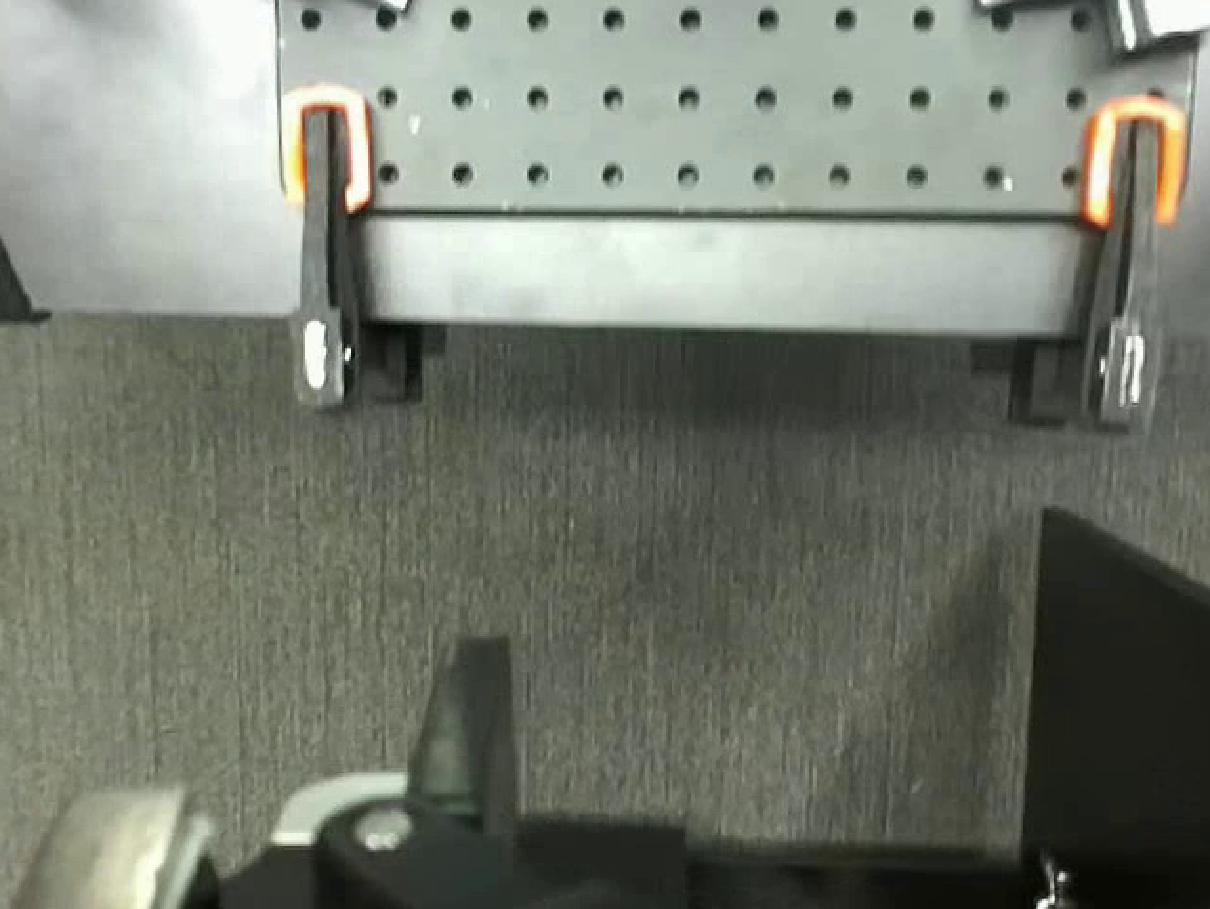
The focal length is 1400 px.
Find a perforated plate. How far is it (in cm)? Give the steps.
Location: (697, 39)
Endpoints: (279, 36), (1105, 36)
Span in the image = 1105 - 279 = 826 px
Real span: about 27.5 cm
Distance from the camera = focal length * real span / span in the image = 1400 * 27.5 / 826 = 46.6 cm
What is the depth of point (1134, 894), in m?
0.907
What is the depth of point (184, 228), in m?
0.494
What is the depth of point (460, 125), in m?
0.475
